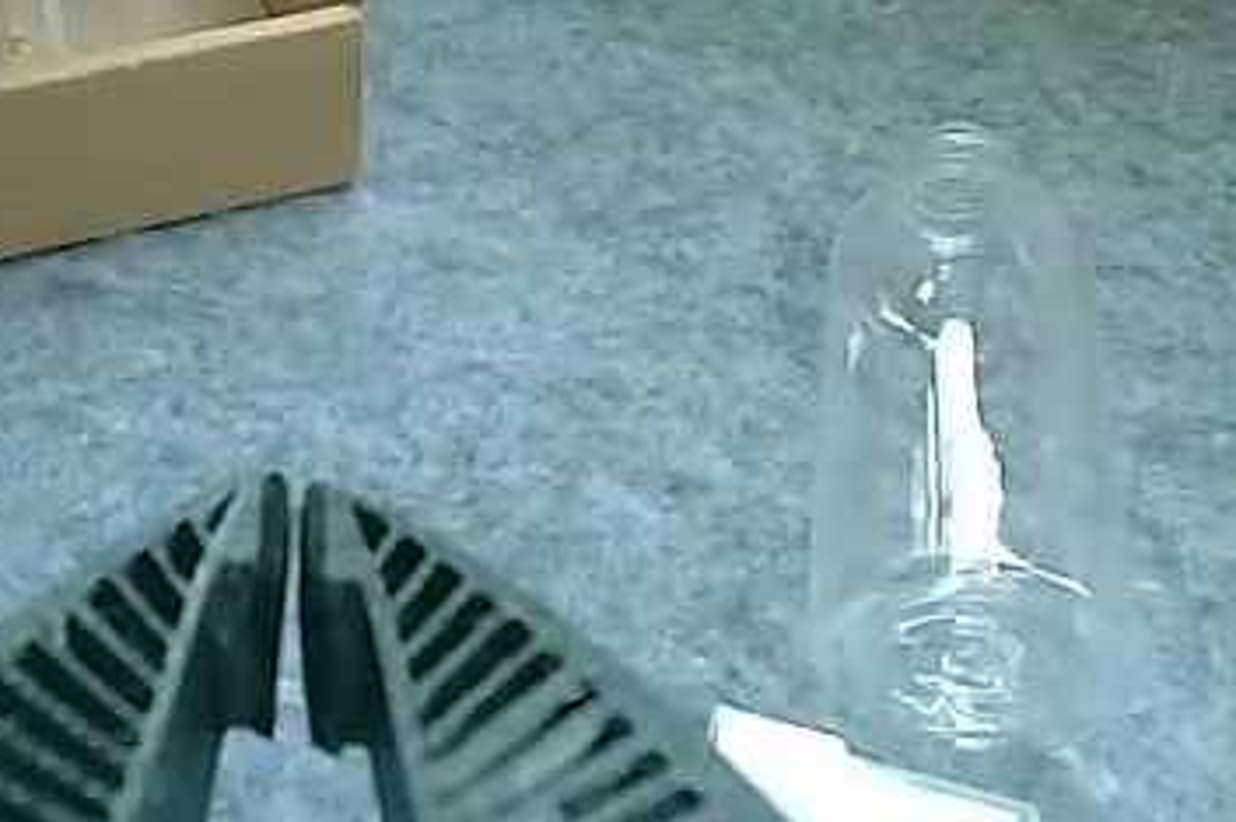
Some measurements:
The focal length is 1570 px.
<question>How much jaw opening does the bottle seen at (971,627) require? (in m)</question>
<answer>0.045 m.</answer>
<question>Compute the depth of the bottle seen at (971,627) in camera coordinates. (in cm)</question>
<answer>23.1 cm.</answer>
